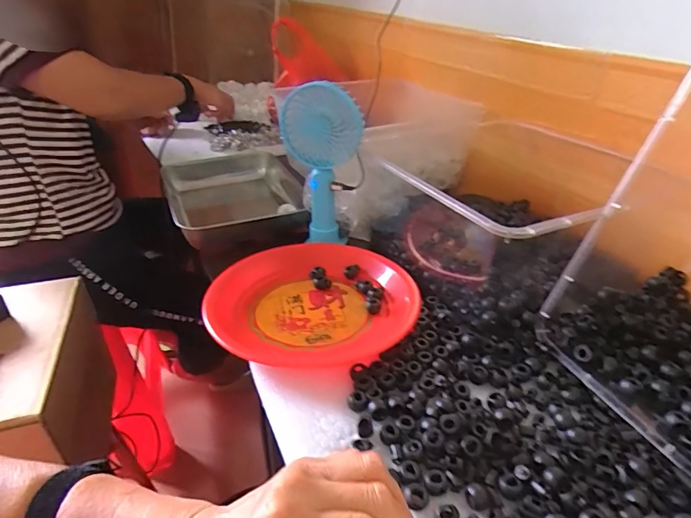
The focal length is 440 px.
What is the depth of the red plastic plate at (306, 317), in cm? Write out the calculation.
Endpoints: (202, 306), (421, 306)
Physical size ≈ 25.1 cm
Apparent size = 421 - 202 = 219 px
Distance = focal length · physical size / apparent size = 440 · 25.1 / 219 = 50.4 cm
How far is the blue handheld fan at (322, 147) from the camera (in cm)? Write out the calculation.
Endpoints: (304, 83), (344, 243)
Physical size ≈ 21.5 cm
Apparent size = √((344 - 304)² + (243 - 83)²) = 165 px
Distance = focal length · physical size / apparent size = 440 · 21.5 / 165 = 57.3 cm
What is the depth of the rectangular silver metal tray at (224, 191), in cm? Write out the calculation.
Endpoints: (168, 201), (297, 180)
Physical size ≈ 24.4 cm
Apparent size = √((297 - 168)² + (201 - 180)²) = 131 px
Distance = focal length · physical size / apparent size = 440 · 24.4 / 131 = 82.0 cm
